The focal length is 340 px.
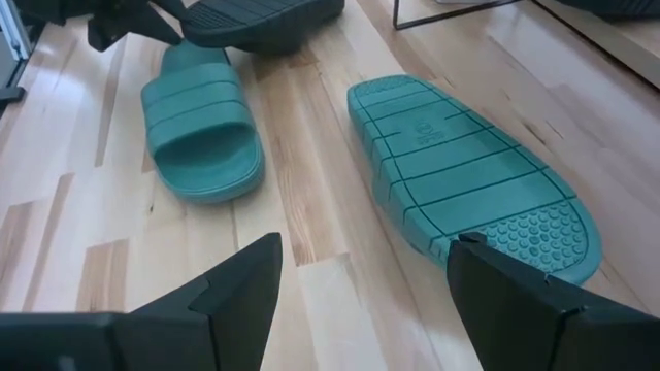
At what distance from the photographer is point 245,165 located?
11.81 inches

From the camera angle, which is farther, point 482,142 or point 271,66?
point 271,66

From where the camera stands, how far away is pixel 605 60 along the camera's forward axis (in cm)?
38.4

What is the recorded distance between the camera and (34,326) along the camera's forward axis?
0.04 m

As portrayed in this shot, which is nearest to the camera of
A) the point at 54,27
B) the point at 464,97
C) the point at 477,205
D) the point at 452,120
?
the point at 477,205

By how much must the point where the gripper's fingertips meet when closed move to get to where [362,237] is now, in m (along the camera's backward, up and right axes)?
(-0.172, -0.024, 0.015)

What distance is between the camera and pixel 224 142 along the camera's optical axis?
31.2cm

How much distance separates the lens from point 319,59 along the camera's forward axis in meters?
0.44

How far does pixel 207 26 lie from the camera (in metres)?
0.36

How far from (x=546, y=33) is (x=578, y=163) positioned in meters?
0.22

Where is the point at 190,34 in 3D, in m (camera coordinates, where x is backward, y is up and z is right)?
(-0.363, 0.166, -0.154)

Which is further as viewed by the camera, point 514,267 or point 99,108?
point 99,108

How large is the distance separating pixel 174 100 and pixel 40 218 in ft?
0.57

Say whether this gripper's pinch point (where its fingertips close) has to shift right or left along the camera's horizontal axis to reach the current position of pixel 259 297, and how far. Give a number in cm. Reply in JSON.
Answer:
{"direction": "left", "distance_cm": 2.8}

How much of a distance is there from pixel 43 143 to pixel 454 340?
0.47 meters

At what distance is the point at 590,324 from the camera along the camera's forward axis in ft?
0.17

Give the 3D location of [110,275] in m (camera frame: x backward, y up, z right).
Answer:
(-0.280, -0.075, -0.185)

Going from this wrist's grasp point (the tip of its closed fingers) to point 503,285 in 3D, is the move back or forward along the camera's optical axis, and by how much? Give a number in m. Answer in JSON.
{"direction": "back", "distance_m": 0.035}

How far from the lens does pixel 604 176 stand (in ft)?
0.96

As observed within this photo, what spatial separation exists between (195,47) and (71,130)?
0.579 feet

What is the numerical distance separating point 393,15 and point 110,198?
1.349 feet

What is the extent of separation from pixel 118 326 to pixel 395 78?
1.127 feet

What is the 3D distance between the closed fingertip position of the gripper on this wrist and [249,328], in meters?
0.05

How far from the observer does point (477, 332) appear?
0.09 meters

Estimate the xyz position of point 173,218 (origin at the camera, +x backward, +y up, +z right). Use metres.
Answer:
(-0.308, -0.030, -0.145)

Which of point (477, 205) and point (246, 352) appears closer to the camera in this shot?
point (246, 352)

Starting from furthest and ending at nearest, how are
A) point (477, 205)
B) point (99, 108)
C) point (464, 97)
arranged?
point (99, 108) > point (464, 97) > point (477, 205)
